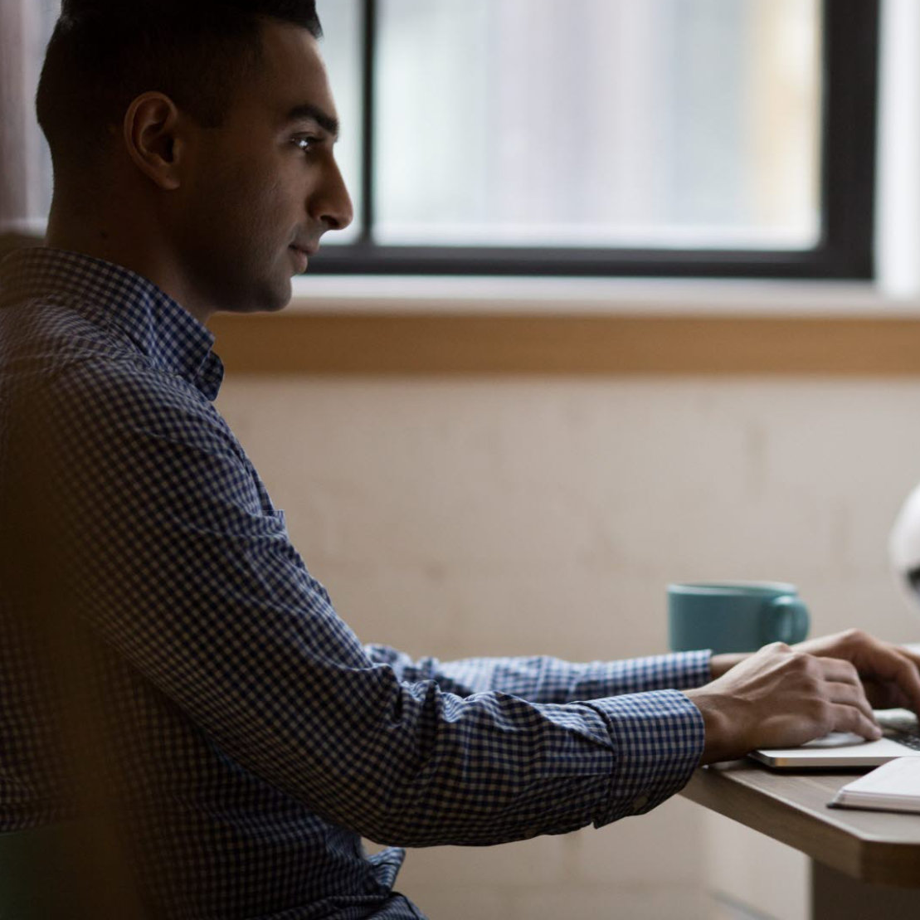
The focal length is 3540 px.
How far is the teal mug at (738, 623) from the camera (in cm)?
260.7
